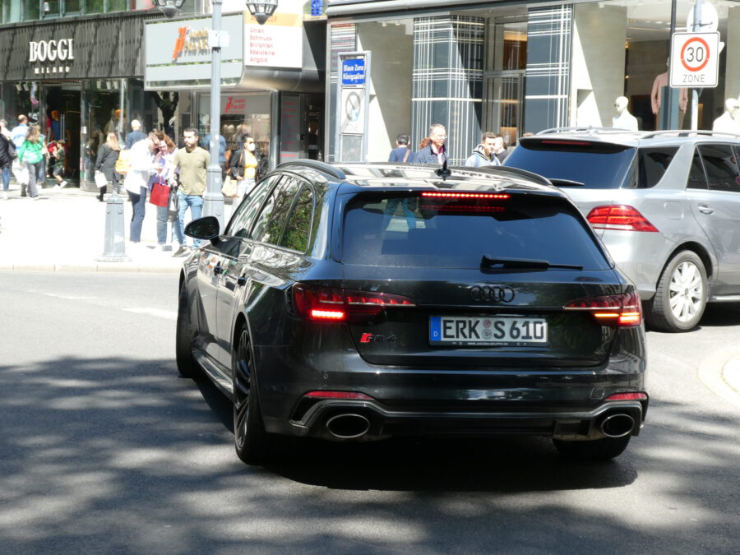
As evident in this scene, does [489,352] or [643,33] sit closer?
[489,352]

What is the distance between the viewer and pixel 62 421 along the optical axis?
7.18 m

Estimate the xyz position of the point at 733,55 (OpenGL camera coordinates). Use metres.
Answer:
(6.33, 3.87, -21.97)

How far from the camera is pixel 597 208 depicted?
36.2 ft

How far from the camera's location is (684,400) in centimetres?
845

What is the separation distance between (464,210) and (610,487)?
4.93 feet

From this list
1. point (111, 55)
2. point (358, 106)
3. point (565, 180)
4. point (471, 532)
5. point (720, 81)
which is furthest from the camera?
point (111, 55)

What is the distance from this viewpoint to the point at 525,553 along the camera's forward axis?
16.0 feet

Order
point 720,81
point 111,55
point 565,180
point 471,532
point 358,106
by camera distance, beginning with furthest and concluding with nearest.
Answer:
point 111,55 > point 720,81 > point 358,106 > point 565,180 > point 471,532

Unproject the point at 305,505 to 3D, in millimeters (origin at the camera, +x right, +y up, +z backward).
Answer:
(-283, -998, -5520)

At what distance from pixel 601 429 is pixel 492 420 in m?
0.57

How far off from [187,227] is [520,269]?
2950mm

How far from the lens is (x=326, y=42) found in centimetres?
2953

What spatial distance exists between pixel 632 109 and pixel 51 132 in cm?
2340

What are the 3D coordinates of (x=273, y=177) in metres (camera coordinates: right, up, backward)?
(-0.57, 0.59, -7.40)

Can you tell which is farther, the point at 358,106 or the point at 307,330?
the point at 358,106

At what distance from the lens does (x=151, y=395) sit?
805cm

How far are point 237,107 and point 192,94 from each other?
5.72 feet

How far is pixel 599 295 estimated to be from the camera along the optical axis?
5.70m

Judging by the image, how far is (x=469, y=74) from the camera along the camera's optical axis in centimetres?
2559

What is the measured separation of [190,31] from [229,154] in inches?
153

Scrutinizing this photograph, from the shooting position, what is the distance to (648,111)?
74.8ft

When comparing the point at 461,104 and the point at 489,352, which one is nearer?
the point at 489,352
